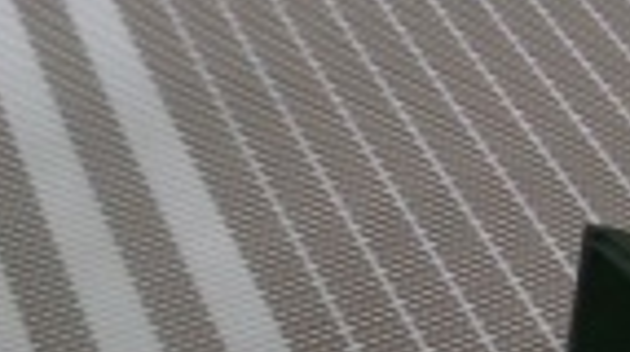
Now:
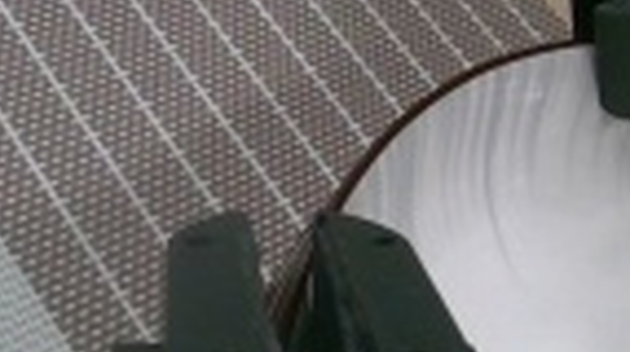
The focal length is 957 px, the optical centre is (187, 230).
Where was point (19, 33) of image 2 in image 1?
[367, 247]
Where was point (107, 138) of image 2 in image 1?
out of view
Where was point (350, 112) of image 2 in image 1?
out of view
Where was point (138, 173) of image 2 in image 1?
out of view
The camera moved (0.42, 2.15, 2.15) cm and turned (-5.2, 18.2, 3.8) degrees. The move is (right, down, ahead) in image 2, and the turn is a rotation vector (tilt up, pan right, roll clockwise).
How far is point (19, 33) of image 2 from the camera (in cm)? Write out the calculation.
In image 1: (367, 247)
Lens distortion: small
Without the rotation = (367, 247) rotated by (5.2, -18.2, -3.8) degrees = (58, 158)
Parallax in y = 158 − 33 = 125 px
Pixels from centre = 158 − 230 = -72 px
Depth = (focal length × move down − pixels from centre × move ahead) ÷ parallax = (957 × 2.15 − (-72) × 2.15) ÷ 125 = (2057.55 − (-154.8)) ÷ 125 = 2212.35 ÷ 125 = 17.7 cm
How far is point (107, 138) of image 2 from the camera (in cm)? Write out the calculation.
In image 1: out of view, so can't triangulate
Depth by eye ≈ 17.1 cm
